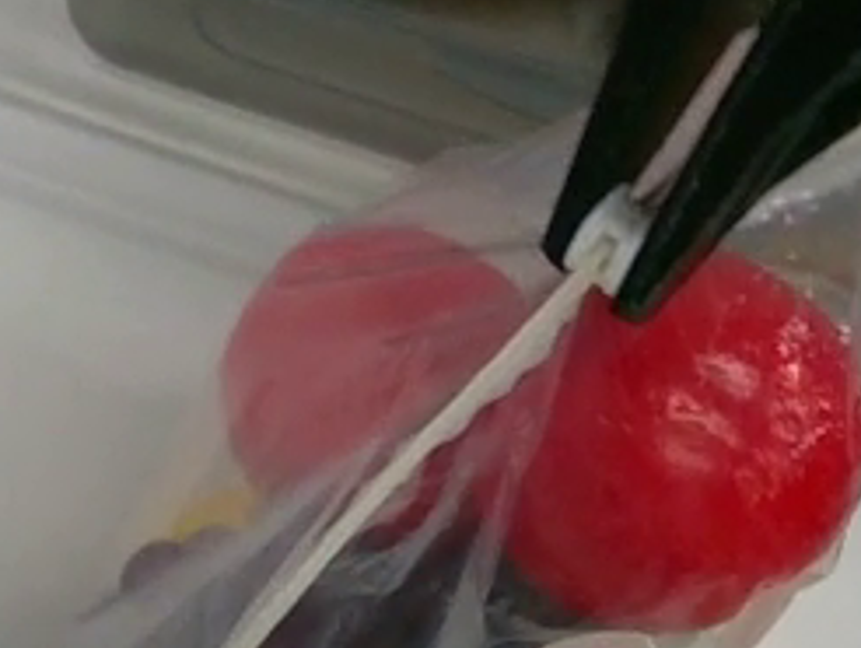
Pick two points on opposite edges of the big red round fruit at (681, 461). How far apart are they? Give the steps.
Actual size ≈ 7.5 cm
Opposite edges: (566, 610), (806, 300)
Apparent size = √((806 − 566)² + (610 − 300)²) = 392 px
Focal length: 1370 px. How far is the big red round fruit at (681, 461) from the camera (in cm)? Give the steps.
Depth = focal length × actual size / apparent size = 1370 × 7.5 / 392 = 26.2 cm
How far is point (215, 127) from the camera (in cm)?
52.3
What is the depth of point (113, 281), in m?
0.487
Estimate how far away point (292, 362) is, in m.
0.327
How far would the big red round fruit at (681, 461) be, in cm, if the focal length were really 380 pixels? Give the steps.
Depth = focal length × actual size / apparent size = 380 × 7.5 / 392 = 7.3 cm
